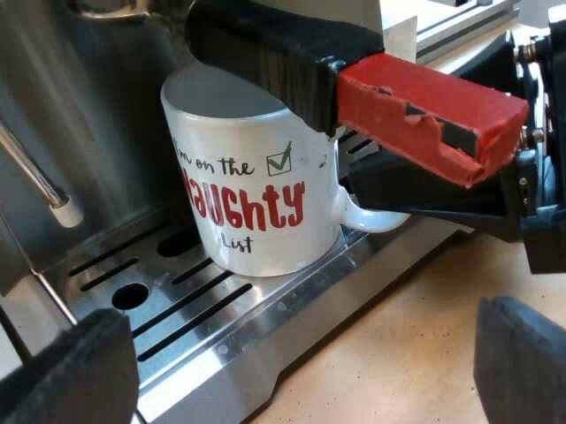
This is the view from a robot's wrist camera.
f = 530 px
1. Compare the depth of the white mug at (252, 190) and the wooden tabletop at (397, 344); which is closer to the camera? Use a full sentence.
Comparing the white mug at (252, 190) and the wooden tabletop at (397, 344), the smaller distance from the camera belongs to the white mug.
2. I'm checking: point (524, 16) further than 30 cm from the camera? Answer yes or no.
Yes.
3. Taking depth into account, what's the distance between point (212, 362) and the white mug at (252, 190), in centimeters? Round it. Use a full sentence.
distance from point (212, 362) to the white mug at (252, 190) is roughly 8 cm
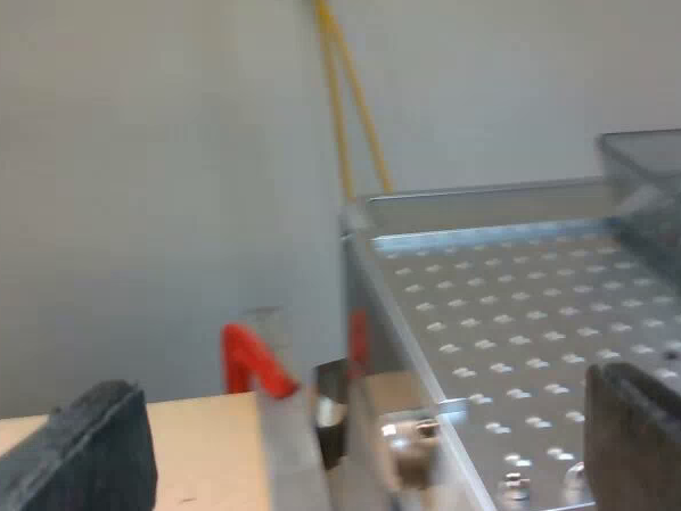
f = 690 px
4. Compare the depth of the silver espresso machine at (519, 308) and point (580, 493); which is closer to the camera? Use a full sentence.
Comparing the silver espresso machine at (519, 308) and point (580, 493), the smaller distance from the camera belongs to point (580, 493).
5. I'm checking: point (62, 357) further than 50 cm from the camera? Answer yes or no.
Yes.
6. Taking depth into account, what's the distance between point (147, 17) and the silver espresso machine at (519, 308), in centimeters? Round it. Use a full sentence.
distance from point (147, 17) to the silver espresso machine at (519, 308) is roughly 56 cm
